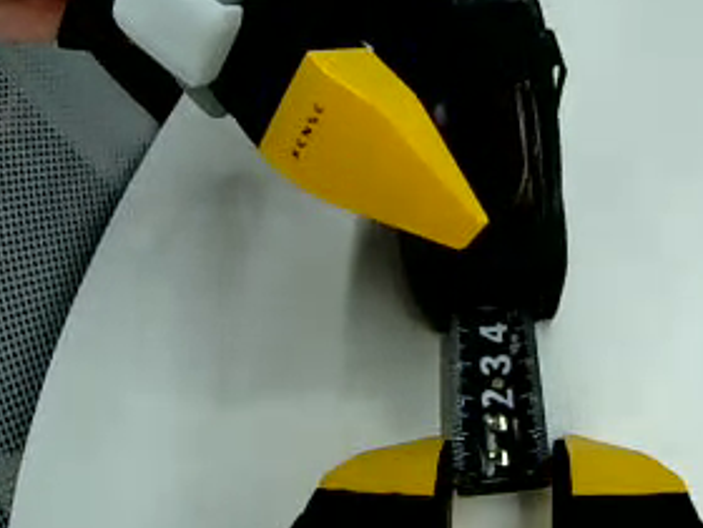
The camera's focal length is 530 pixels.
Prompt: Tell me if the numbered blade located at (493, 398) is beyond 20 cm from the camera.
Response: no

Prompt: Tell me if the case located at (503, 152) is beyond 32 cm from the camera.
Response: no

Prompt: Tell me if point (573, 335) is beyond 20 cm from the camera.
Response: no

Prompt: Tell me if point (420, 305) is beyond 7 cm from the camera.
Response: yes

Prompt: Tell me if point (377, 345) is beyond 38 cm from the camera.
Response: no

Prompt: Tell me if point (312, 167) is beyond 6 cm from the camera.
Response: yes

